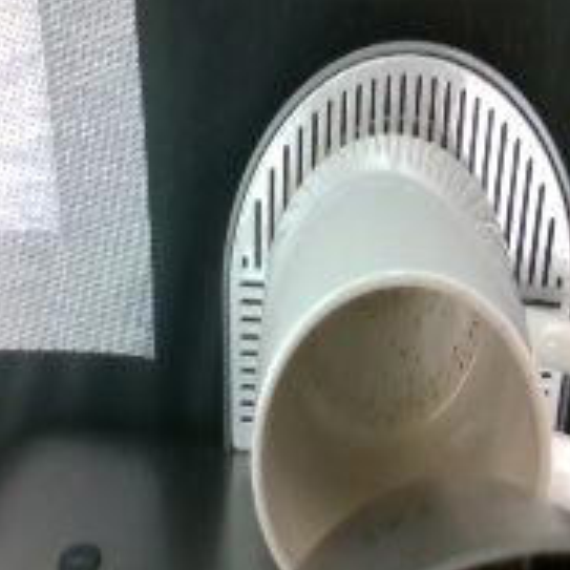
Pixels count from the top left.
depth to pixel [228, 36]: 12.8 inches
pixel [351, 382] distance from viewpoint: 13.0 inches
pixel [39, 508] distance from lens: 13.0 inches
pixel [143, 407] depth: 14.8 inches
